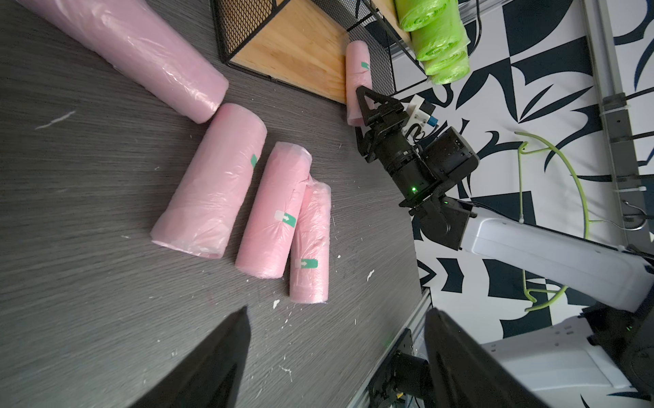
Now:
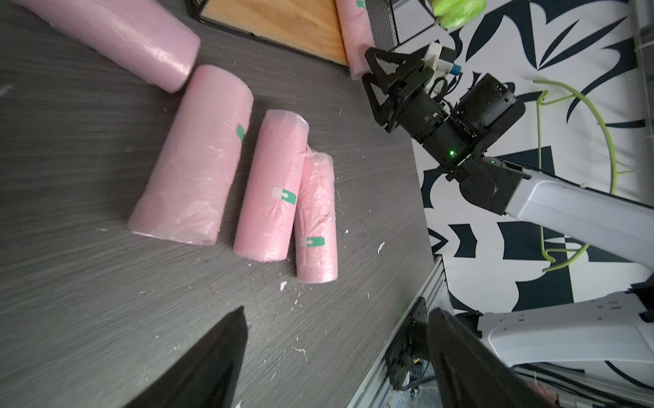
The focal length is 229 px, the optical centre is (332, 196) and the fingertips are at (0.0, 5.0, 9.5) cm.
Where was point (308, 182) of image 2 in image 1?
[307, 208]
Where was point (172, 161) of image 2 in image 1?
[195, 182]
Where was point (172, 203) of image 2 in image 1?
[192, 218]
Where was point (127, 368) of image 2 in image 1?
[128, 368]
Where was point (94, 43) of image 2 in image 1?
[145, 82]
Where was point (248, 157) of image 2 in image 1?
[256, 181]
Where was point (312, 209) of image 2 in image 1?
[308, 233]
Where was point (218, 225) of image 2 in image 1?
[227, 241]
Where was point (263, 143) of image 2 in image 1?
[270, 171]
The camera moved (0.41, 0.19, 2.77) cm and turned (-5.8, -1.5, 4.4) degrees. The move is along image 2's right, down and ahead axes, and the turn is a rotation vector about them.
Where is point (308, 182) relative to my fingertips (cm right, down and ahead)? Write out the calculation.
Match in image 1: (307, 208)
Lens distortion: small
Without the rotation = (307, 208) rotated by (5.8, 1.5, -4.4) degrees = (313, 186)
Shift in x = 313 − 308 = 5 px, too small to triangulate
Depth by eye ≈ 26.4 cm
Right of the camera = (x − centre x) × depth ÷ focal length = (308 − 332) × 26.4 ÷ 229 = -2.8 cm
Down from the camera = (y − centre y) × depth ÷ focal length = (182 − 196) × 26.4 ÷ 229 = -1.6 cm
Offset = (right, down, depth) − fingertips = (-2.8, -1.6, 26.4) − (0.0, 5.0, 9.5) = (-2.8, -6.6, 16.9) cm
If I closed now, would that point be between the fingertips? no
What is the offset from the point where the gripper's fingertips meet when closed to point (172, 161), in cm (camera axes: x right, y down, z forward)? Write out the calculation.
Match in image 1: (195, 182)
Lens distortion: small
Without the rotation = (195, 182) rotated by (5.8, 1.5, -4.4) degrees = (200, 169)
Shift in x = 200 − 172 = 28 px
Pixels from centre = 200 − 332 = -132 px
Depth = (focal length × move right − pixels from centre × move ahead) ÷ shift = (229 × 0.41 − (-132) × 2.77) ÷ 28 = (93.89 − (-365.64)) ÷ 28 = 459.53 ÷ 28 = 16.4 cm
Right of the camera ≈ -11.6 cm
Down from the camera ≈ -2.4 cm
Offset = (right, down, depth) − fingertips = (-11.6, -2.4, 16.4) − (0.0, 5.0, 9.5) = (-11.6, -7.4, 6.9) cm
If I closed now, would that point be between the fingertips? no
